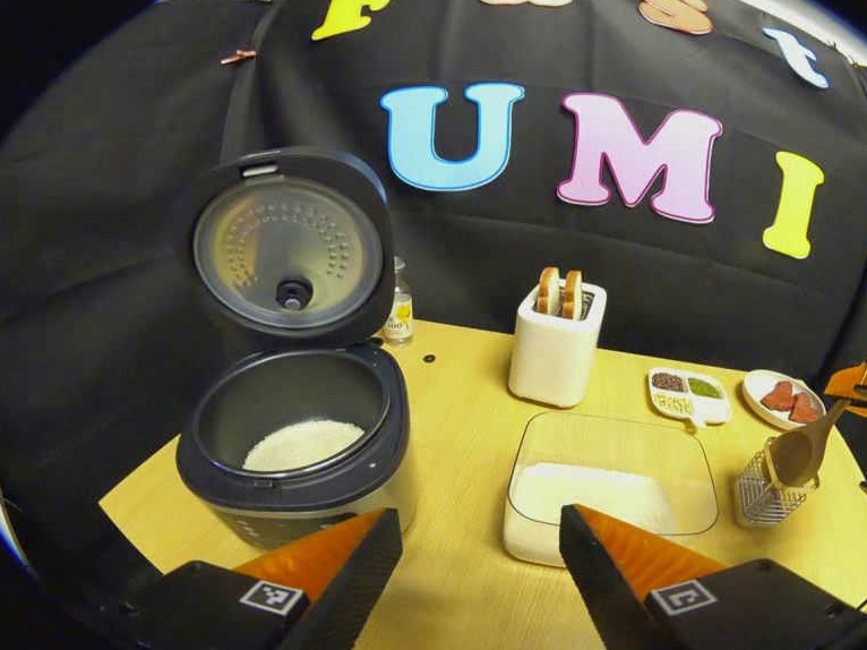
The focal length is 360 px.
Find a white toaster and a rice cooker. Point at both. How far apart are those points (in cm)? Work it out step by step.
White toaster: at (556, 347), depth ≈ 51.2 cm
Rice cooker: at (289, 454), depth ≈ 34.6 cm
Offset in the image plane ≈ 35.0 cm
Depth offset = 51.2 - 34.6 = 16.6 cm
Straight-line distance = √(offset in the image plane² + depth offset²) = √(35.0² + 16.6²) = 38.7 cm
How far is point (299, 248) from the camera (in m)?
0.319
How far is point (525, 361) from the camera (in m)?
0.547
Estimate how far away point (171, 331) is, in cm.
68.6
